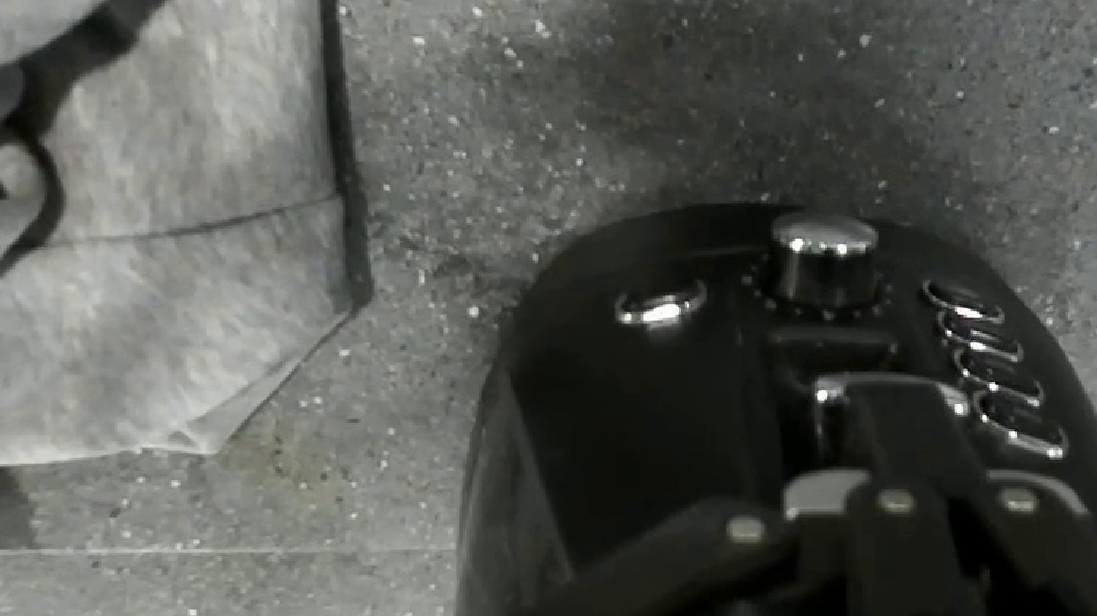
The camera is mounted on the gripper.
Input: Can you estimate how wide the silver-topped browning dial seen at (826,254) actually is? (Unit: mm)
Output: About 22 millimetres.
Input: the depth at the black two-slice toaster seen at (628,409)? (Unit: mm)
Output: About 212 millimetres.
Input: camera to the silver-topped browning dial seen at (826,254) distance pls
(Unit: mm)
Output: About 229 millimetres.
